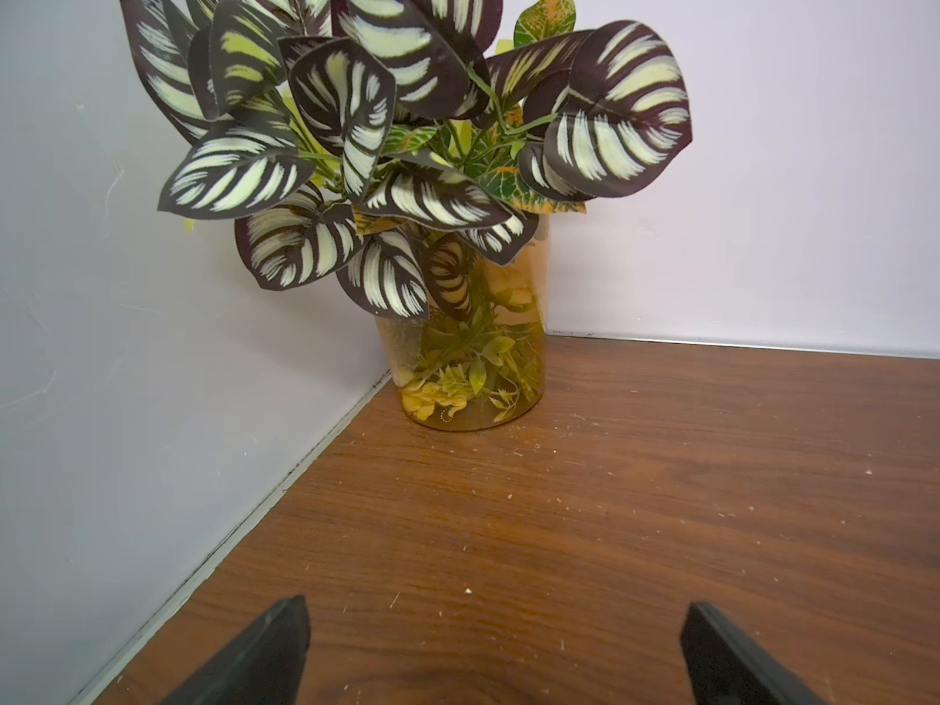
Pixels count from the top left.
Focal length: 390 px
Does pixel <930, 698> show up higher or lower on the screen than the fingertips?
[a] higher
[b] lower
b
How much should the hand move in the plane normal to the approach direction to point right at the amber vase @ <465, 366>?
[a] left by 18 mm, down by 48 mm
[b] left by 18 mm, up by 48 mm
a
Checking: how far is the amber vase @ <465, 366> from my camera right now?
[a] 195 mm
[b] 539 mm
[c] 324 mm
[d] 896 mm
c
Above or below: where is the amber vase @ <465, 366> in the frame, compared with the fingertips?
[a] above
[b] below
a
